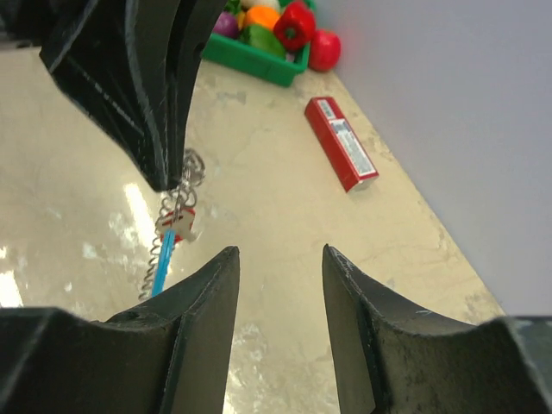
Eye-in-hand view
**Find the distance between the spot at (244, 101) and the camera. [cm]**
It's roughly 62.2 centimeters from the lens.

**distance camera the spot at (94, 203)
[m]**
Its depth is about 0.452 meters.

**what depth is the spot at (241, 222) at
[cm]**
About 51.0 centimeters.

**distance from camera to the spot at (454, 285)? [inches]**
I'd say 22.9 inches.

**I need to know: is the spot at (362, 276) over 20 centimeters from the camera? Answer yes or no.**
no

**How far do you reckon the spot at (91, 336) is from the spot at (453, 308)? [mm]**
I'd say 621 millimeters.

